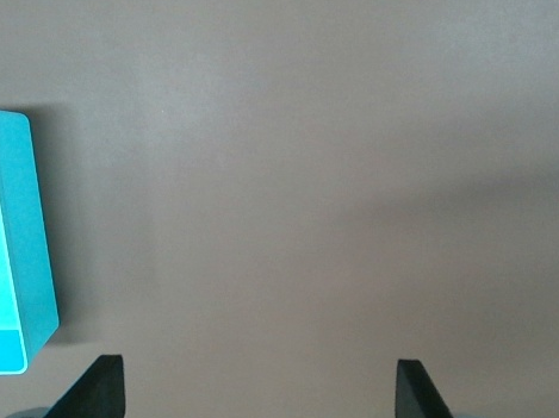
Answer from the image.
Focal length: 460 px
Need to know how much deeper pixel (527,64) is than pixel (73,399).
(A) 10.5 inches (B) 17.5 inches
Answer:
(B) 17.5 inches
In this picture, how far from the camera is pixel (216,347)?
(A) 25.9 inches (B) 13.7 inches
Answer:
(A) 25.9 inches
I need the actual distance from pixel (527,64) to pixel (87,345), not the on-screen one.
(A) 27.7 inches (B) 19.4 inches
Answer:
(A) 27.7 inches
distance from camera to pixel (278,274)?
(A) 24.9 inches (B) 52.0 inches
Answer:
(A) 24.9 inches
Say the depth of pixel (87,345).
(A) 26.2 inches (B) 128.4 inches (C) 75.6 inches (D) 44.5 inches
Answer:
(A) 26.2 inches
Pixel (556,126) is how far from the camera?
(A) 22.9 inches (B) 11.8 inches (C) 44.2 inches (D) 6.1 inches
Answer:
(A) 22.9 inches
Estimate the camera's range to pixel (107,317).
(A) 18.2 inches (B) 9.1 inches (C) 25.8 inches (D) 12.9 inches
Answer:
(C) 25.8 inches
